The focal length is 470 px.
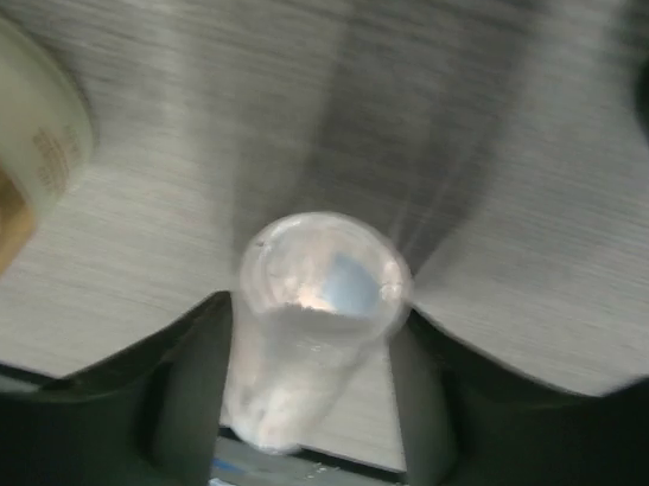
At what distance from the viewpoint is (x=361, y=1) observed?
86mm

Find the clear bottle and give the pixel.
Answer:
(316,317)

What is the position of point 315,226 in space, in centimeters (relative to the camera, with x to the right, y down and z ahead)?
(-0.3, -0.5, 13.5)

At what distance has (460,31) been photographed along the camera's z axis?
87 mm

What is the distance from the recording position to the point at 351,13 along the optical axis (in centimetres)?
8.8

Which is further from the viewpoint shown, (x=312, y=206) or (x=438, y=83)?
(x=312, y=206)

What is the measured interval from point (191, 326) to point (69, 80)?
0.215 ft

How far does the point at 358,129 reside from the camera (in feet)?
0.353

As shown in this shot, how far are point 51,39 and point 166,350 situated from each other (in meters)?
0.075

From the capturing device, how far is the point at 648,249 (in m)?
0.120

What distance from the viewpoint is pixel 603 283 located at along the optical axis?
132 mm

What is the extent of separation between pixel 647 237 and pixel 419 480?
82 mm

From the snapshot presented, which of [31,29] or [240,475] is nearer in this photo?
[31,29]

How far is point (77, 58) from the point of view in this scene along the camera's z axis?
106 mm

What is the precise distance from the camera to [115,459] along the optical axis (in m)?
0.062

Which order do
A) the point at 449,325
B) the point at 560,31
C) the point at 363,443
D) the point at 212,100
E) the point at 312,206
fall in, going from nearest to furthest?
the point at 560,31
the point at 212,100
the point at 312,206
the point at 449,325
the point at 363,443

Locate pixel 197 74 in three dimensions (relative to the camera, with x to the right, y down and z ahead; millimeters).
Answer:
(-29, -38, 104)

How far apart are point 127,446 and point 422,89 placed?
3.33 inches
